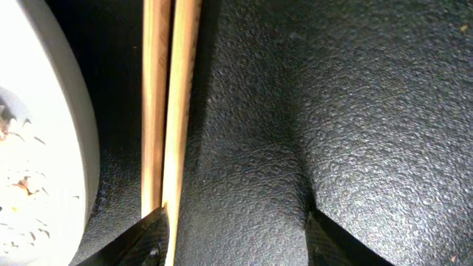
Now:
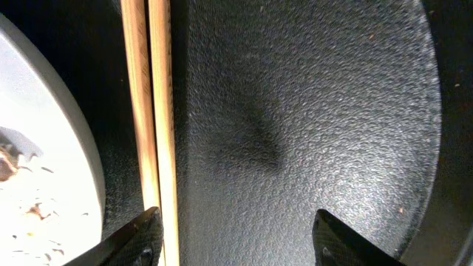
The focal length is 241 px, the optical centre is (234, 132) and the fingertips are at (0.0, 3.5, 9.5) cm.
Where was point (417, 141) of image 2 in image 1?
out of view
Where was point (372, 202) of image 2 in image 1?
[415, 241]
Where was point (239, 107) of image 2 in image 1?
[270, 99]
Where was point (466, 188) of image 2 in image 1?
out of view
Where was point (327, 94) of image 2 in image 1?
[385, 99]
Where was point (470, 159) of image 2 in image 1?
out of view
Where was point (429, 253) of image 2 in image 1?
out of view
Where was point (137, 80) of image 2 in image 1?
[153, 47]
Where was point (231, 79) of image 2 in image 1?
[266, 63]
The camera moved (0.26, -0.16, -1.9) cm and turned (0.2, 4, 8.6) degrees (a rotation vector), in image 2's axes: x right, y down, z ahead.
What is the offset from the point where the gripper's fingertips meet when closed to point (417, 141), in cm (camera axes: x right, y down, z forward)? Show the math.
Same point in image 1: out of view, so can't triangulate
Depth by eye: about 10.6 cm
Right of the camera: about 8.2 cm
Down from the camera: about 0.4 cm
From the fingertips = (right, down, depth) - fingertips = (8.2, 0.4, 10.6) - (0.0, 3.5, 9.5) = (8.2, -3.1, 1.1) cm
Between the fingers? no
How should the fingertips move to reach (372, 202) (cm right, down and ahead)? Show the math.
Same point in image 1: (415, 241)
Lens distortion: small
Corrected for the turn = (415, 241) rotated by (-0.2, -4, -8.6) degrees = (404, 211)
Parallax in x = 404 - 372 = 32 px
Pixels from centre = 404 - 234 = 170 px
Depth = (focal length * move right - pixels from centre * move ahead) / parallax = (241 * 0.26 - 170 * (-1.9)) / 32 = (62.66 - (-323)) / 32 = 385.66 / 32 = 12.1 cm
Right of the camera = (x - centre x) * depth / focal length = (372 - 234) * 12.1 / 241 = 6.9 cm
Down from the camera = (y - centre y) * depth / focal length = (202 - 132) * 12.1 / 241 = 3.5 cm
From the fingertips = (right, down, depth) - fingertips = (6.9, 3.5, 12.1) - (0.0, 3.5, 9.5) = (6.9, 0.0, 2.6) cm
Between the fingers? no
